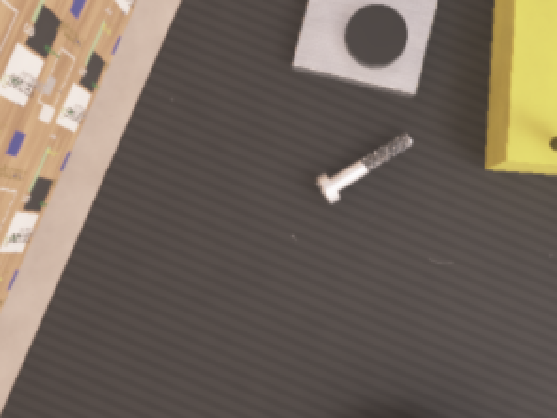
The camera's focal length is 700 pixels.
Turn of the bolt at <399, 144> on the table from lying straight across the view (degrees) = 31
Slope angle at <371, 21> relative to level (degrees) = 0
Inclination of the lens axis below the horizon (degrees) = 87
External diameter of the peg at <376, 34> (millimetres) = 40
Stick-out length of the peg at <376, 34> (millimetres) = 9
